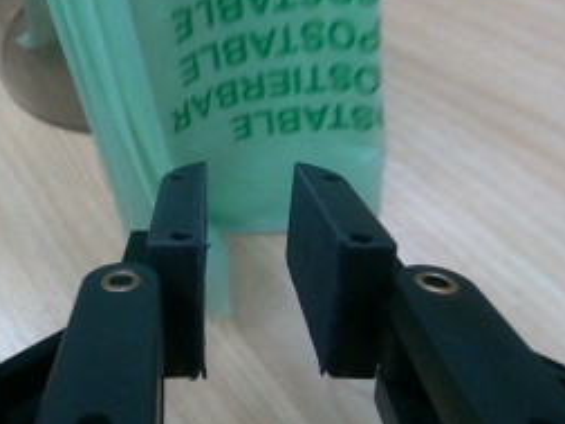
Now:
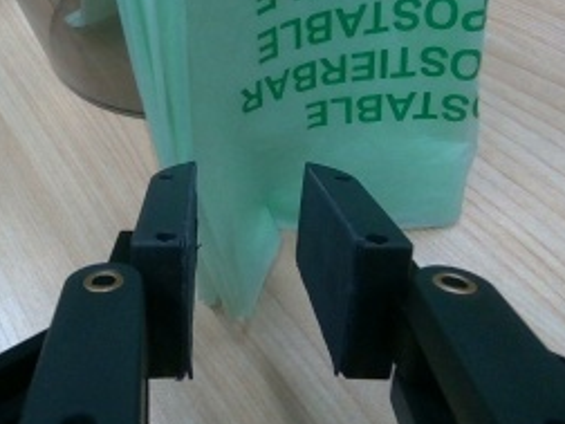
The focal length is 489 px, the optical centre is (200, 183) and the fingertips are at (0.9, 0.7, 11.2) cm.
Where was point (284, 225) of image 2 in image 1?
[226, 230]
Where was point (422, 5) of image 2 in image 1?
[325, 28]
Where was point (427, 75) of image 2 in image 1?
[335, 89]
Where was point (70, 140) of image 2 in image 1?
[22, 157]
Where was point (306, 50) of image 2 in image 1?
[225, 71]
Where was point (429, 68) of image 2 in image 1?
[336, 83]
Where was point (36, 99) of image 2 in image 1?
out of view
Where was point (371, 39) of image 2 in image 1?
[283, 59]
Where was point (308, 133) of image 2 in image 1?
[235, 145]
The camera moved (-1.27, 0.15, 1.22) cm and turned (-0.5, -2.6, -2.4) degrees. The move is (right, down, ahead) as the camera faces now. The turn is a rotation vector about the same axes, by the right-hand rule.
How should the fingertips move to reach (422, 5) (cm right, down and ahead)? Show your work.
In image 1: (325, 28)
Lens distortion: small
Without the rotation = (325, 28) rotated by (0.5, 2.6, 2.4) degrees = (356, 27)
Disparity in x = 356 - 422 = -66 px
Pixels from centre = 356 - 200 = 156 px
Depth = (focal length * move right - pixels from centre * move ahead) / disparity = (489 * (-1.27) - 156 * 1.22) / (-66) = (-621.03 - 190.32) / (-66) = -811.35 / (-66) = 12.3 cm
Right of the camera = (x - centre x) * depth / focal length = (422 - 200) * 12.3 / 489 = 5.6 cm
Down from the camera = (y - centre y) * depth / focal length = (5 - 183) * 12.3 / 489 = -4.5 cm
From the fingertips = (right, down, depth) - fingertips = (5.6, -4.5, 12.3) - (0.9, 0.7, 11.2) = (4.7, -5.2, 1.1) cm
Between the fingers? no
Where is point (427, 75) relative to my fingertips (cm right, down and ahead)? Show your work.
In image 1: (335, 89)
Lens distortion: small
Without the rotation = (335, 89) rotated by (0.5, 2.6, 2.4) degrees = (363, 90)
Disparity in x = 363 - 427 = -64 px
Pixels from centre = 363 - 200 = 163 px
Depth = (focal length * move right - pixels from centre * move ahead) / disparity = (489 * (-1.27) - 163 * 1.22) / (-64) = (-621.03 - 198.86) / (-64) = -819.89 / (-64) = 12.8 cm
Right of the camera = (x - centre x) * depth / focal length = (427 - 200) * 12.8 / 489 = 5.9 cm
Down from the camera = (y - centre y) * depth / focal length = (75 - 183) * 12.8 / 489 = -2.8 cm
From the fingertips = (right, down, depth) - fingertips = (5.9, -2.8, 12.8) - (0.9, 0.7, 11.2) = (5.0, -3.5, 1.6) cm
Between the fingers? no
